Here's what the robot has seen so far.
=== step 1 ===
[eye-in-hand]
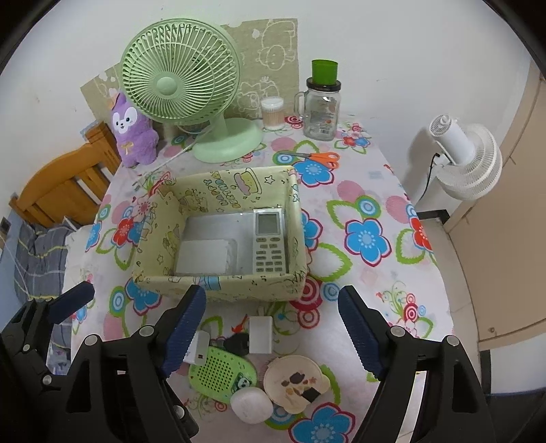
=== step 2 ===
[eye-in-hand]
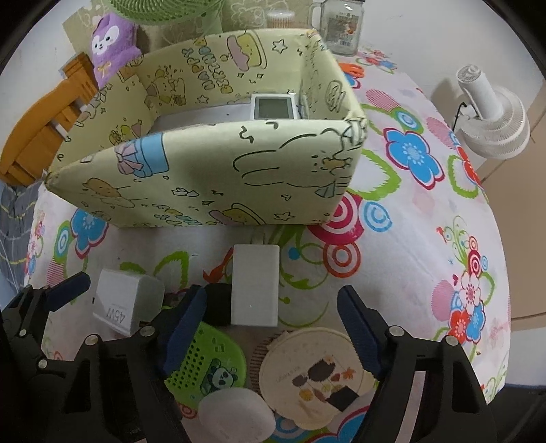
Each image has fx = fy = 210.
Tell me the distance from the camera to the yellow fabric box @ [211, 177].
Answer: Roughly 3.7 inches
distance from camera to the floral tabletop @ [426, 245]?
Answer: Roughly 5.8 inches
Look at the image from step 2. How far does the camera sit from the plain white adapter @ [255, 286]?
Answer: Roughly 4.4 inches
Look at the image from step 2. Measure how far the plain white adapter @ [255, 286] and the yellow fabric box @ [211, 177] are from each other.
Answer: Roughly 2.4 inches
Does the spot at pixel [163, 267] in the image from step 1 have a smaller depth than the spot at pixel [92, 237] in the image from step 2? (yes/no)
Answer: No
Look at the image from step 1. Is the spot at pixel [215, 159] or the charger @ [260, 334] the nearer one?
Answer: The charger @ [260, 334]
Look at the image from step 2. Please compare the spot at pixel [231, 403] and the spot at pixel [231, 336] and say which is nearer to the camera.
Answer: The spot at pixel [231, 403]
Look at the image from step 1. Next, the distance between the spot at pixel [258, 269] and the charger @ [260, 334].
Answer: Roughly 3.3 inches
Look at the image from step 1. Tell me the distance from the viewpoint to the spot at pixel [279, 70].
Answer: Roughly 16.0 inches
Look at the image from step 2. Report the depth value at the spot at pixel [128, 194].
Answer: Roughly 4.0 inches
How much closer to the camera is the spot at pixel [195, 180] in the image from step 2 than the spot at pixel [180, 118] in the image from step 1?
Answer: 8.5 inches
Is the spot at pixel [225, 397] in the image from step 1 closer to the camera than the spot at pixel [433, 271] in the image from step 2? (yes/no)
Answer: No
